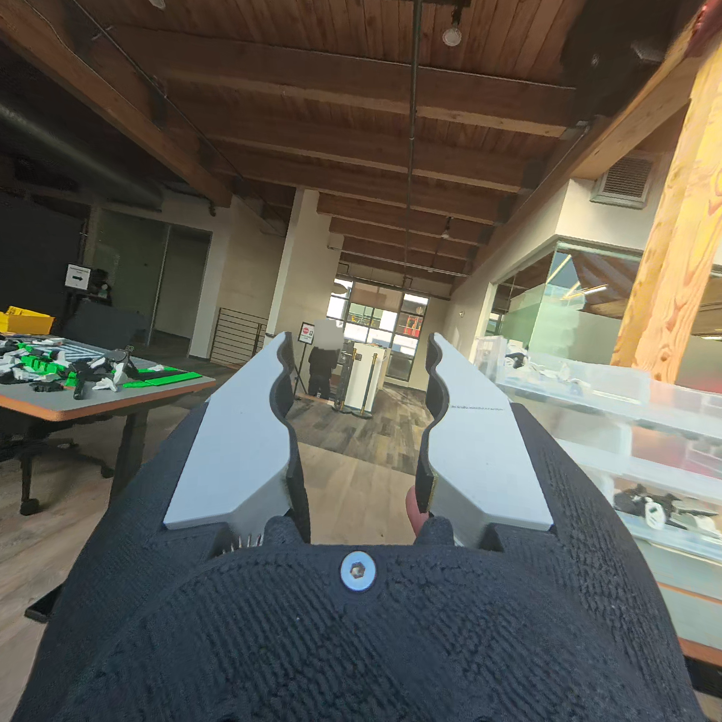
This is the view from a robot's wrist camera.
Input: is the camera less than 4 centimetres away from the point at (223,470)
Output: No.
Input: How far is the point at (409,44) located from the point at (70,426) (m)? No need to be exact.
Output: Approximately 3.27 metres.
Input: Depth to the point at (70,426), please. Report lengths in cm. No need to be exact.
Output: Around 106 centimetres.
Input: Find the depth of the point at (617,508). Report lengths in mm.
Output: Its depth is about 906 millimetres.
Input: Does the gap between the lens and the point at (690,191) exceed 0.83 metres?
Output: Yes.
